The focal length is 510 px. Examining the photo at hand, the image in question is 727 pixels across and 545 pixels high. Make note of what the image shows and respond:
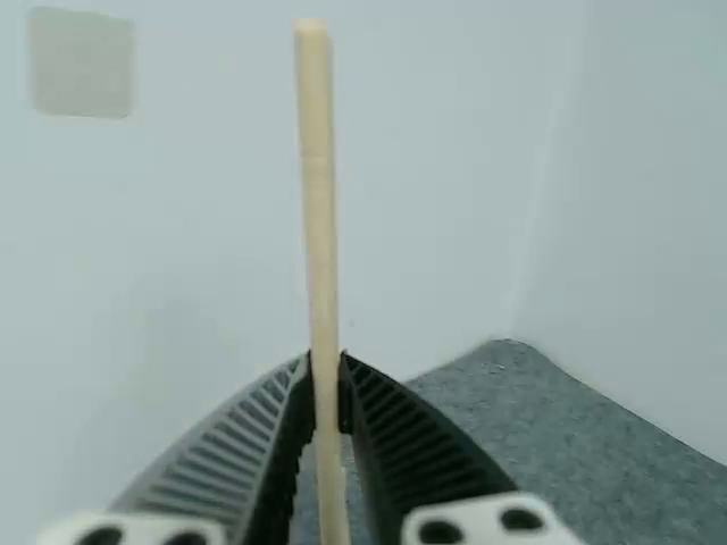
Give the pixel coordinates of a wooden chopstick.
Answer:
(317, 204)

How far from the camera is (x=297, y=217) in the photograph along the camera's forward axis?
1.449 ft

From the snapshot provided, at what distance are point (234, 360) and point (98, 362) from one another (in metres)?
0.113

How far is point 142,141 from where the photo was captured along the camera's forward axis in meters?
0.339

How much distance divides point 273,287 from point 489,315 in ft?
1.168

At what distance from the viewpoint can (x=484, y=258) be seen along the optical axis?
0.644 metres

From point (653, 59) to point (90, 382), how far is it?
60.5 cm

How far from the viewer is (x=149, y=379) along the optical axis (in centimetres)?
41.1

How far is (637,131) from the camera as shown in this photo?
558 mm

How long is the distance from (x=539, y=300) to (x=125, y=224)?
531mm

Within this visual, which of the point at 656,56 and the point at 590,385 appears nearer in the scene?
the point at 656,56

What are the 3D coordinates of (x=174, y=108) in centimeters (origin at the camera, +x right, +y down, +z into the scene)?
(-12.5, -11.0, 34.4)

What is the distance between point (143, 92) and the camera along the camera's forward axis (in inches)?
12.92

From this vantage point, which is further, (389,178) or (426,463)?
(389,178)

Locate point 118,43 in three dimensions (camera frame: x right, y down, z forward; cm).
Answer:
(-14.6, -13.7, 30.8)

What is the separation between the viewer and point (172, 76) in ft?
1.099

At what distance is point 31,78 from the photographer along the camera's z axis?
28.8 cm

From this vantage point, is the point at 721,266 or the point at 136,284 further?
the point at 721,266
